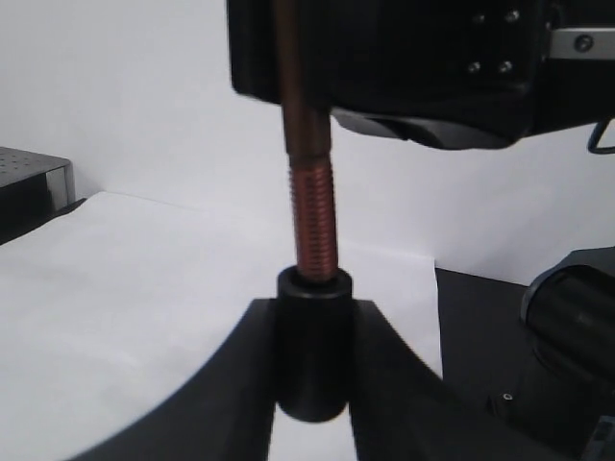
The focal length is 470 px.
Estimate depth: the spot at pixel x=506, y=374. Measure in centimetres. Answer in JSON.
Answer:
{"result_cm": 50.6}
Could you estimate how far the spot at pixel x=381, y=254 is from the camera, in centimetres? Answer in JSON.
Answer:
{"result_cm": 72.3}
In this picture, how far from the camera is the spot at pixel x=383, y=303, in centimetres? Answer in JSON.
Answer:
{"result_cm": 60.0}
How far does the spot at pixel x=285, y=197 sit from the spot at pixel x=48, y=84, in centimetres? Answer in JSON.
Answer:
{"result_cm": 41.4}
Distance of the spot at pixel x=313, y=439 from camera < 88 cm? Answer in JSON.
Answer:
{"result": true}
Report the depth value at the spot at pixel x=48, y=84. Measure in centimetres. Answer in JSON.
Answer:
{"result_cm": 75.3}
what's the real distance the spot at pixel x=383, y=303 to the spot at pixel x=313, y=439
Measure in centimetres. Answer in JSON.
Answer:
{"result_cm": 23.1}
